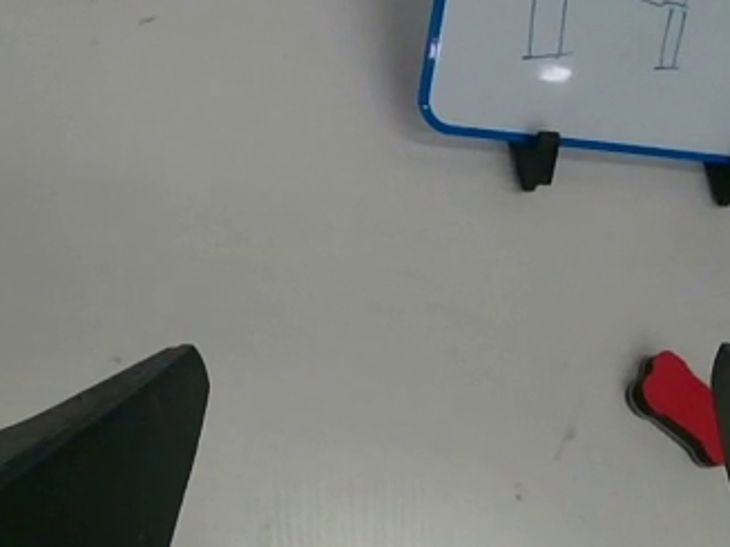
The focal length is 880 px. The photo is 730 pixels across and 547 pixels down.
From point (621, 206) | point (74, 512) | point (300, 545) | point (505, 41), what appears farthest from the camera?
point (621, 206)

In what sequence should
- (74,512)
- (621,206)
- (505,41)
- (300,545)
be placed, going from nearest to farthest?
(74,512)
(300,545)
(505,41)
(621,206)

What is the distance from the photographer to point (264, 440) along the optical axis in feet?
1.413

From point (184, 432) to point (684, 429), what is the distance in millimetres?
399

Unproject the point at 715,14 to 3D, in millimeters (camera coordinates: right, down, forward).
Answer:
(207, -153, 496)

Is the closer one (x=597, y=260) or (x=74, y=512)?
(x=74, y=512)

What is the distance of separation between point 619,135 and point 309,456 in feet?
0.846

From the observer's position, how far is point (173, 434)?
14.0 centimetres

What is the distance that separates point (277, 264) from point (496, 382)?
13.3 cm

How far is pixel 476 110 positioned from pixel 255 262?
5.76 inches

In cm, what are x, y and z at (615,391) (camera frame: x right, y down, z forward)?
(14.4, 6.8, 49.2)

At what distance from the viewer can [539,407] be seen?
0.476 m

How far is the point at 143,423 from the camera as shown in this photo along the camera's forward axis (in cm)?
12.7

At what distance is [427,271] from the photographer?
48.1 cm

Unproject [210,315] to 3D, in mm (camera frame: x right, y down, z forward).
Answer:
(-74, 21, 442)

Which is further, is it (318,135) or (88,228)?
(318,135)

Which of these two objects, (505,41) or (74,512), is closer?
(74,512)

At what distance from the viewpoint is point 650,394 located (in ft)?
1.575

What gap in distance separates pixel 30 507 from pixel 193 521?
12.97 inches

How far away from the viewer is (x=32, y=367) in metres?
0.413

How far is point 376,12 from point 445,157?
0.099 m

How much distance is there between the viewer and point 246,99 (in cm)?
48.2

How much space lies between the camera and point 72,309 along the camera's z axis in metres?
0.425
